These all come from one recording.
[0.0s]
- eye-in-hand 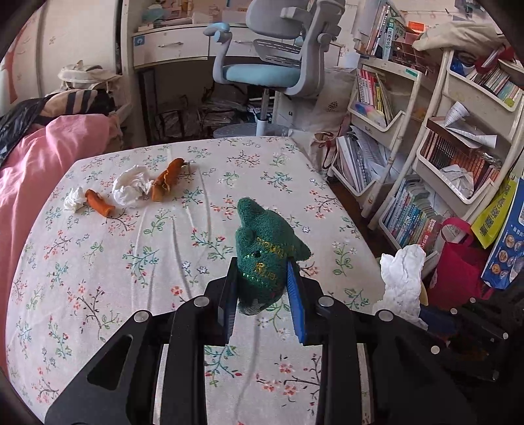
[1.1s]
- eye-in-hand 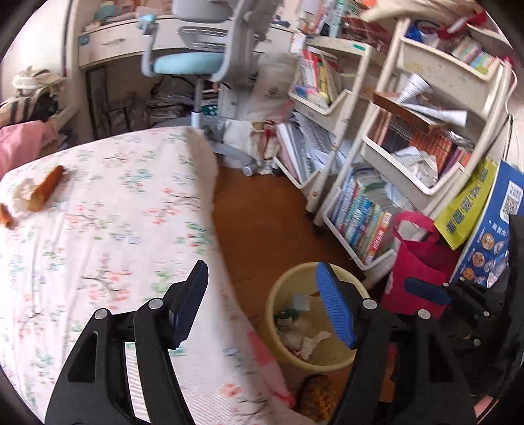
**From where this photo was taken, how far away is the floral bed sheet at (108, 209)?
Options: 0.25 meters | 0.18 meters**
0.18 meters

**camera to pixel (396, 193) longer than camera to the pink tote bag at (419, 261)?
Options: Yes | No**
Yes

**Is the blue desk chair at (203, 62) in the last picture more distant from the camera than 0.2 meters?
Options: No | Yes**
Yes

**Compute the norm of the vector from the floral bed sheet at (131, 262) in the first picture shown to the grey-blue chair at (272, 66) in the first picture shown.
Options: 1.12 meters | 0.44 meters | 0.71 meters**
0.71 meters

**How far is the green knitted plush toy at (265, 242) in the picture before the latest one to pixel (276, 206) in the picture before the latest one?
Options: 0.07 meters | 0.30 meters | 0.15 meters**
0.15 meters

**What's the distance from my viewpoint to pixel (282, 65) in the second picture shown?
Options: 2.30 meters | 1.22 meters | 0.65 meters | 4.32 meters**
0.65 meters

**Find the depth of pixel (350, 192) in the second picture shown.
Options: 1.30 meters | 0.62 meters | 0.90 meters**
0.62 meters

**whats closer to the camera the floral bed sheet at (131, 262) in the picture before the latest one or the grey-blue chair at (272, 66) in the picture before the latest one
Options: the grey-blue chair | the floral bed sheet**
the floral bed sheet

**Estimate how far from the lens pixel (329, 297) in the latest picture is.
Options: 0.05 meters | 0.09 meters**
0.09 meters

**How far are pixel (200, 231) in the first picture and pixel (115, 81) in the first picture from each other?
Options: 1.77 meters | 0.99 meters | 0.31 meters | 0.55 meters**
0.99 meters

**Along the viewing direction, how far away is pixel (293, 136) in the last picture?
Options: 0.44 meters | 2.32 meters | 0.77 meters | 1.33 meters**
0.77 meters

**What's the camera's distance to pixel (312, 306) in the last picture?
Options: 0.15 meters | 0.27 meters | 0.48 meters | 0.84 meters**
0.48 meters

